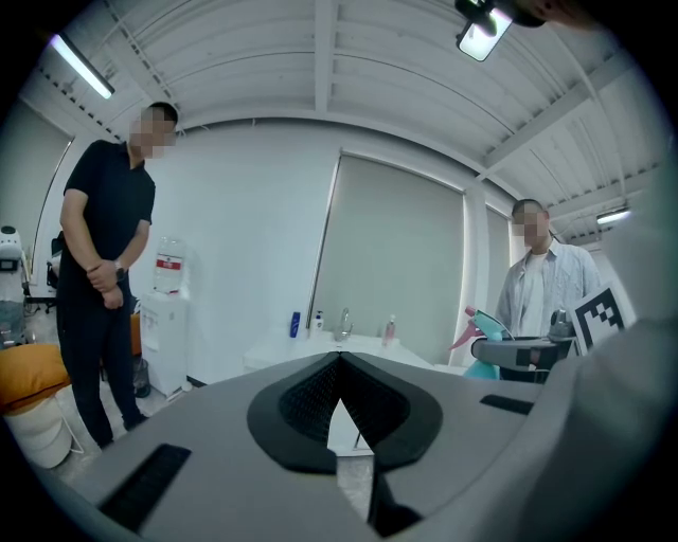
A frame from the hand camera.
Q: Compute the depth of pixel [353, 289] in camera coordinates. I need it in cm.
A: 135.5 centimetres.
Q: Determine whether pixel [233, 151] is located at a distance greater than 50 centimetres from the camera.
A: Yes.
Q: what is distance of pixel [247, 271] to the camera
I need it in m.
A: 1.117 metres.
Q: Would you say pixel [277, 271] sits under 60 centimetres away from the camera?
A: No.
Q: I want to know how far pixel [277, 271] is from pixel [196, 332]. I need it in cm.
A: 89.6 centimetres.
